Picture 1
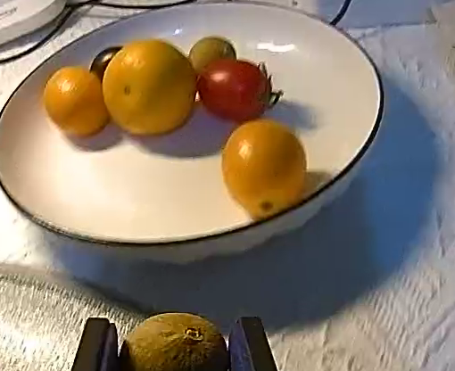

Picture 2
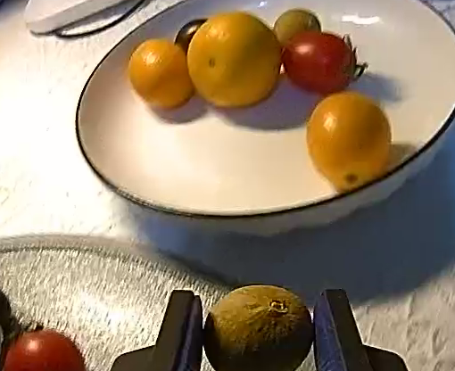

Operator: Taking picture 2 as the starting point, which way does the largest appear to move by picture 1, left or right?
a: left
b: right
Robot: a
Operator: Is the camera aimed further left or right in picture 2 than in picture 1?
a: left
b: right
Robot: a
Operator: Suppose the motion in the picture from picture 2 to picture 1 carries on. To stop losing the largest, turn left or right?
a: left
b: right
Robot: a
